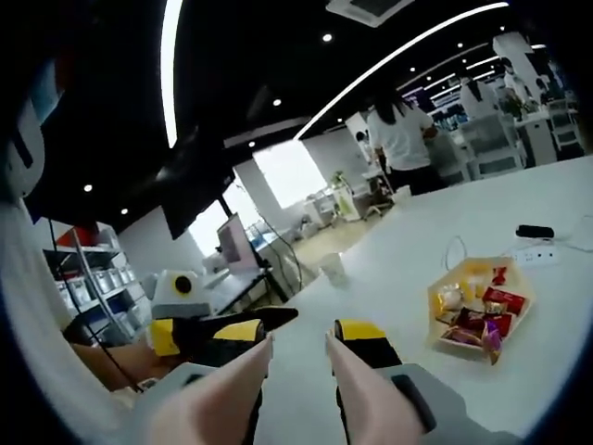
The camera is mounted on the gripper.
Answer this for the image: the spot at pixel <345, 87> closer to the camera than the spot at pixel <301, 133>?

yes

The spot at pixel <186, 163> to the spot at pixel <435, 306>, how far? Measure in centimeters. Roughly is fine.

about 86 cm

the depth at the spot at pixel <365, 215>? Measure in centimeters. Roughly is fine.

about 371 cm

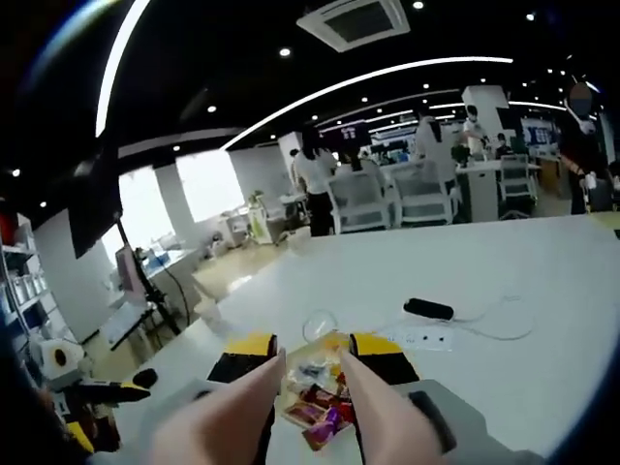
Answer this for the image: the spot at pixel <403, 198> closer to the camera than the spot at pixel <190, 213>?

yes

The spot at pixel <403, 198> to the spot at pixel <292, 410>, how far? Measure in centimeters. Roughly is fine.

about 169 cm

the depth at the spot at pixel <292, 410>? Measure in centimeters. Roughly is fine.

about 24 cm

